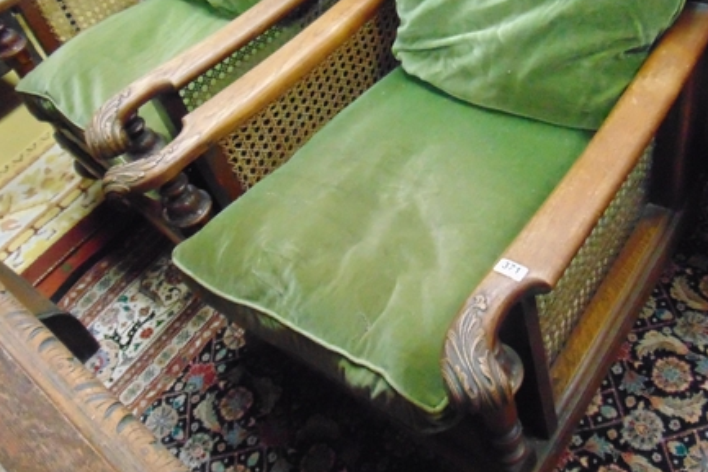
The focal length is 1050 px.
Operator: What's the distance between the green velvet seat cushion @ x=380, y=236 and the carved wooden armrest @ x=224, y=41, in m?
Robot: Roughly 0.463 metres.
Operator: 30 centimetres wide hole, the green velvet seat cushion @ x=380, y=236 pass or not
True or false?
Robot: false
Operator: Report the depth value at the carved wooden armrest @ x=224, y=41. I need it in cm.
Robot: Close to 178.8 centimetres.
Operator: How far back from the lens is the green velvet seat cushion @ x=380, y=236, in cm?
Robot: I'd estimate 156.0 centimetres.
